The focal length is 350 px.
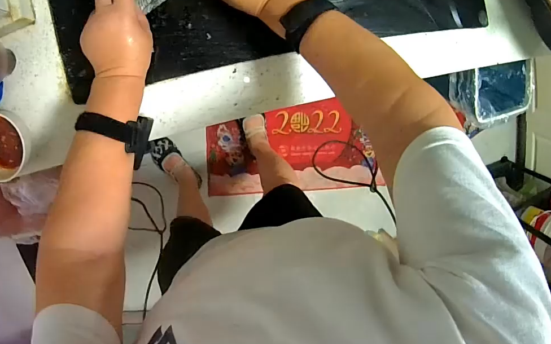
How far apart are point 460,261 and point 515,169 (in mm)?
1976

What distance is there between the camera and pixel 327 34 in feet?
1.087

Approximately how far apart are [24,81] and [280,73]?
0.383m

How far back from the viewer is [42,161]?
0.426 m

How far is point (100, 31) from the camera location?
0.343 metres

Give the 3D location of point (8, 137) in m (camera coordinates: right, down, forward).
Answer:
(-0.388, -0.049, 0.400)

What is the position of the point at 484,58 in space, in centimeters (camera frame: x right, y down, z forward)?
(43.1, -21.2, 57.5)

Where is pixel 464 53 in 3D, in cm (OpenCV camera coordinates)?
(37.0, -21.1, 56.0)

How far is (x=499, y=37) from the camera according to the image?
0.579m

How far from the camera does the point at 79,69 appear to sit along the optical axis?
0.405 meters

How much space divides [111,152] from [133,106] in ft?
0.212

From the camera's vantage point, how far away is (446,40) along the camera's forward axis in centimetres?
54.1

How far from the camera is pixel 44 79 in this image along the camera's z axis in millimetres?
403

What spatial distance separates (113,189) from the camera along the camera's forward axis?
322mm

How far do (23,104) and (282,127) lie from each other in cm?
99.5

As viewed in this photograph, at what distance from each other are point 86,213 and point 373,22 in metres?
0.488

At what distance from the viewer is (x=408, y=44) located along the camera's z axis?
1.749 ft
